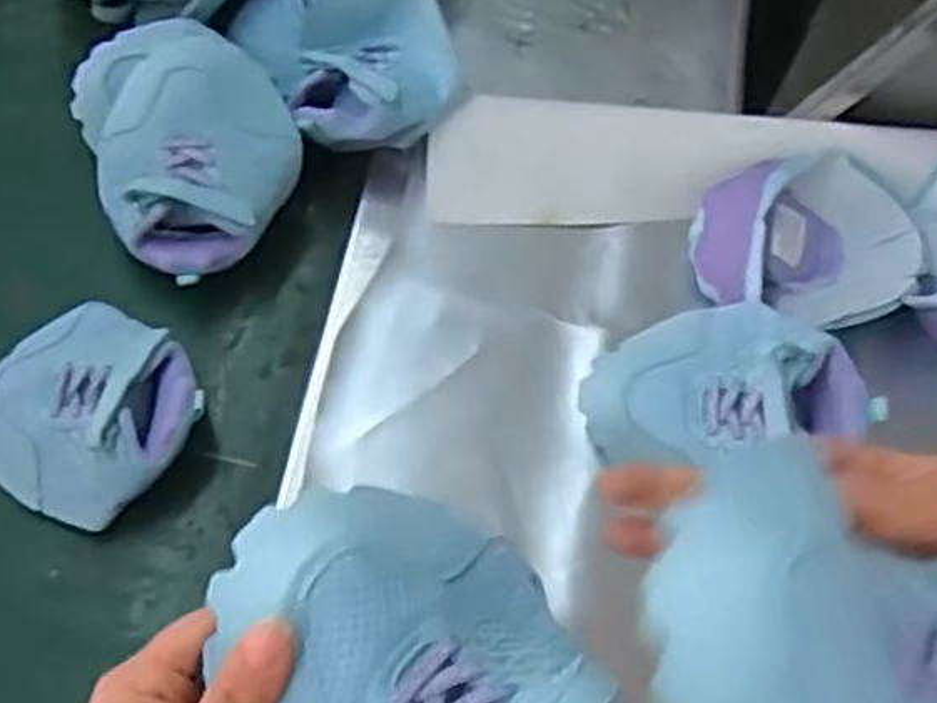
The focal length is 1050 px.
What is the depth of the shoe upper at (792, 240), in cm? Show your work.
Endpoints: (689, 244), (923, 244)
Physical span ≈ 14.3 cm
Apparent span = 923 − 689 = 234 px
Depth = focal length × physical span ÷ apparent span = 1050 × 14.3 ÷ 234 = 64.2 cm
